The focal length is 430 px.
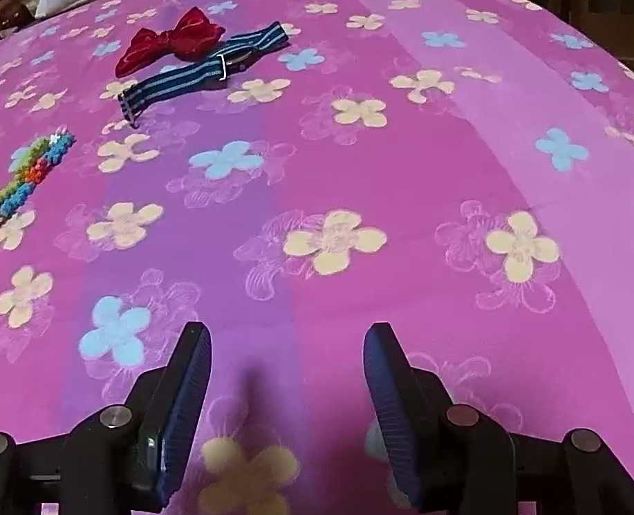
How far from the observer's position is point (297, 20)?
38.4 cm

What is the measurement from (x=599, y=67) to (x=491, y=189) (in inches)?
9.06

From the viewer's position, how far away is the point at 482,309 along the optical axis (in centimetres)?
17.0

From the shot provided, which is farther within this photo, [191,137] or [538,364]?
[191,137]

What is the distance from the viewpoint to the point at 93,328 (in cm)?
17.9

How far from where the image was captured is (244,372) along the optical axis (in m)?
0.162

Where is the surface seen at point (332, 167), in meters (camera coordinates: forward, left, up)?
(0.233, -0.009, 0.050)

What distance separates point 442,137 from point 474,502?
0.224 metres

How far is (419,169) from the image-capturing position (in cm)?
22.7

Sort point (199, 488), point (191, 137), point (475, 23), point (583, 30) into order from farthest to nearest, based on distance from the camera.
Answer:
point (583, 30), point (475, 23), point (191, 137), point (199, 488)

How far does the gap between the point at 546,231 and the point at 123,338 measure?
208mm

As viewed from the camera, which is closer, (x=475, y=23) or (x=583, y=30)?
(x=475, y=23)

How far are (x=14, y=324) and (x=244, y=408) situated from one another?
0.445ft

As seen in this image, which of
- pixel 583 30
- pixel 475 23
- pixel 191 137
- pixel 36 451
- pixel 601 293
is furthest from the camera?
pixel 583 30

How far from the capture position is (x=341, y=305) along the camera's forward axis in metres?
0.178

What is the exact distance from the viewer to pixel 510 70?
29.2 cm

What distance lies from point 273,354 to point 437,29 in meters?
0.336

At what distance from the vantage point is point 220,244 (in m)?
0.205

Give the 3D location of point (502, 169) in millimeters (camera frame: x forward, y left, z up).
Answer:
(222, -106, 48)

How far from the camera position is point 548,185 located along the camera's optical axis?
0.692 ft

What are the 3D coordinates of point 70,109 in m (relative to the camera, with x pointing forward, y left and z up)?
(0.319, 0.219, 0.131)

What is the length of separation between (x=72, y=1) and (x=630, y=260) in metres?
1.068

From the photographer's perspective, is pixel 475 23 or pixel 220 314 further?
pixel 475 23
